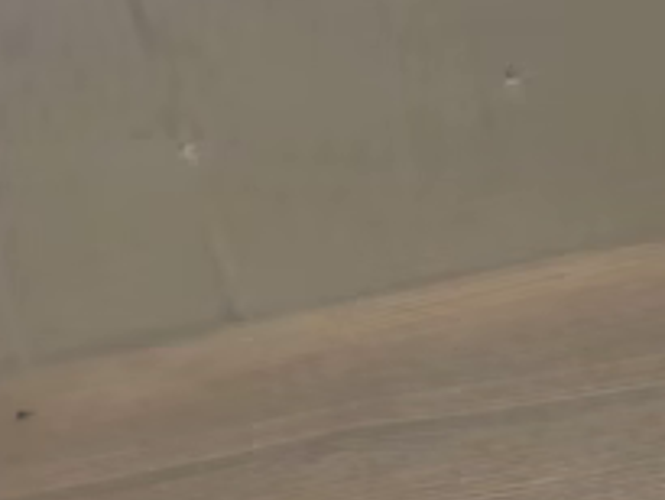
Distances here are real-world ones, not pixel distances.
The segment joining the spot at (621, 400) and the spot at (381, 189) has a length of 22 centimeters.
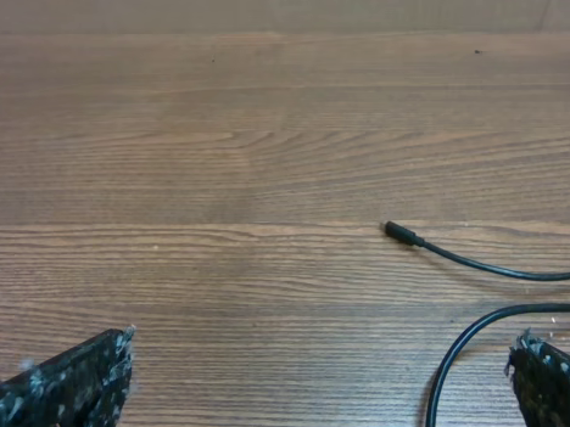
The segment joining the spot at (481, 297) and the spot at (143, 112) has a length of 38 centimeters.
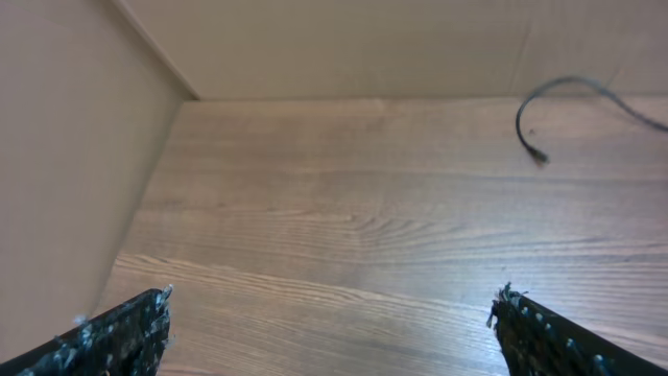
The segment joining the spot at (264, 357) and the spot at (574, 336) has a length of 54 centimeters.
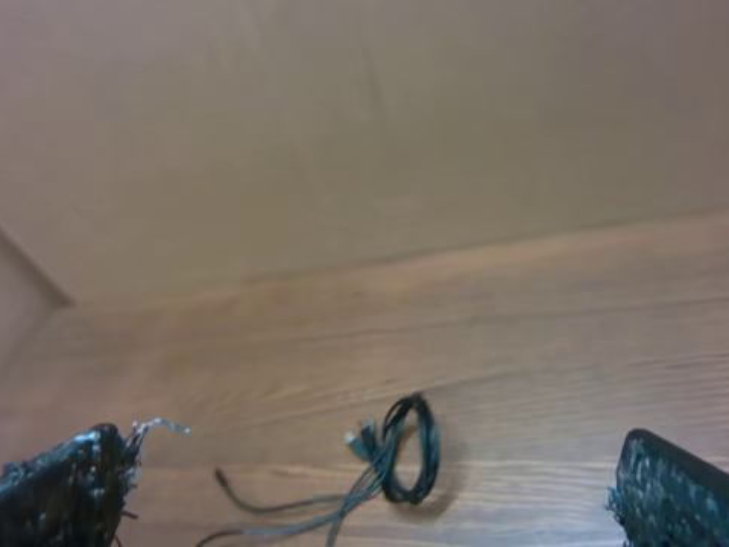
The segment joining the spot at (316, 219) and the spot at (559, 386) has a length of 47 centimeters.
